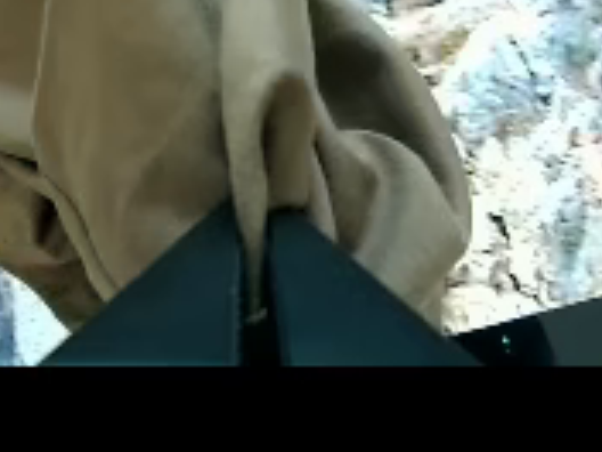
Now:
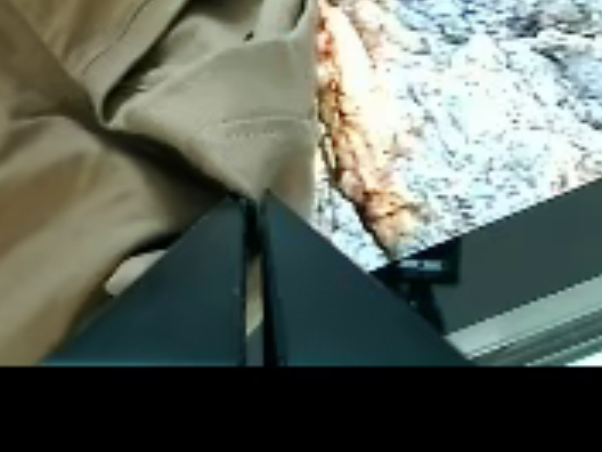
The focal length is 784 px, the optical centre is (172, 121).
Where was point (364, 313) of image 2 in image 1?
on the gripper
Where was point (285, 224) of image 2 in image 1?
on the gripper
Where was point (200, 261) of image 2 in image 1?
on the gripper
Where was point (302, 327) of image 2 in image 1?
on the gripper
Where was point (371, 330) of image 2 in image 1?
on the gripper
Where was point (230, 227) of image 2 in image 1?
on the gripper
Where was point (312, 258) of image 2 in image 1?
on the gripper
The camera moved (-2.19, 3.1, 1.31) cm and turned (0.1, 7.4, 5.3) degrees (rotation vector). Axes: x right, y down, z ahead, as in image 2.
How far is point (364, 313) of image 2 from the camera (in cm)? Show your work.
In image 1: it moves with the camera, so can't triangulate
Depth ~ 11.1 cm
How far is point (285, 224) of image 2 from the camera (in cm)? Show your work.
In image 1: it moves with the camera, so can't triangulate
Depth ~ 14.6 cm
